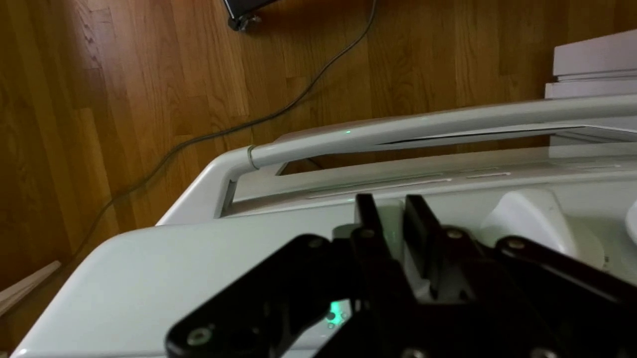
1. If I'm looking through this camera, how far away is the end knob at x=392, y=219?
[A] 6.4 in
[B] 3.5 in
A
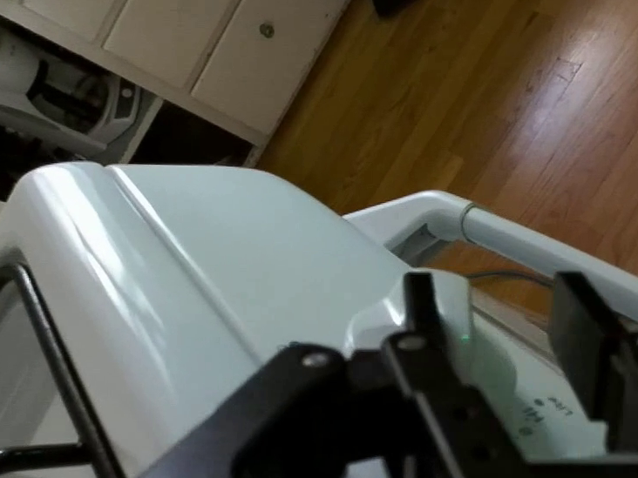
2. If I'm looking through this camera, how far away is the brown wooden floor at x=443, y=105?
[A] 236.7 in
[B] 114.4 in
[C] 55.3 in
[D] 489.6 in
C
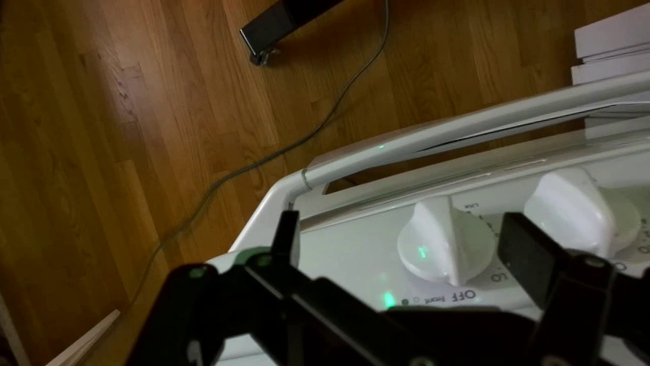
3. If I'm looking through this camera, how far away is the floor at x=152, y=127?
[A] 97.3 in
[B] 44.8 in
B
